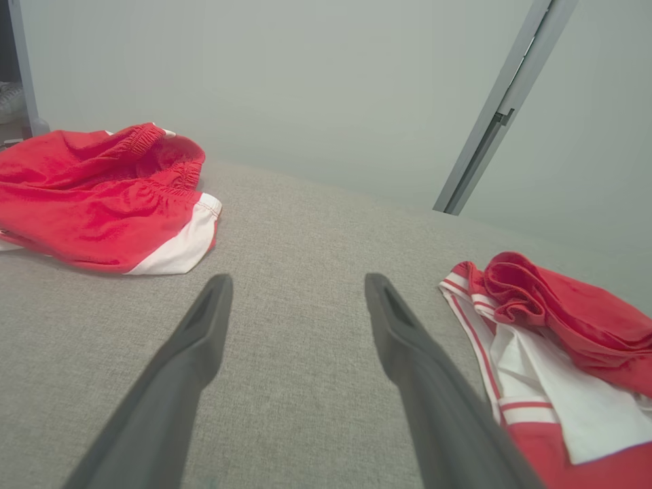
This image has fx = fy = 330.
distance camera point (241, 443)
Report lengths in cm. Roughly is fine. 18 centimeters.
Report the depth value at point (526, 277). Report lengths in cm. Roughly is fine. 27 centimeters.
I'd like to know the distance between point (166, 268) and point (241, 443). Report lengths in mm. 136 millimeters.
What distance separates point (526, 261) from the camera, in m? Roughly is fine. 0.27 meters.
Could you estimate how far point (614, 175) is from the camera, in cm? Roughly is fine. 74 centimeters.
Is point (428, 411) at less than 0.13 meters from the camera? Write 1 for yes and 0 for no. 1
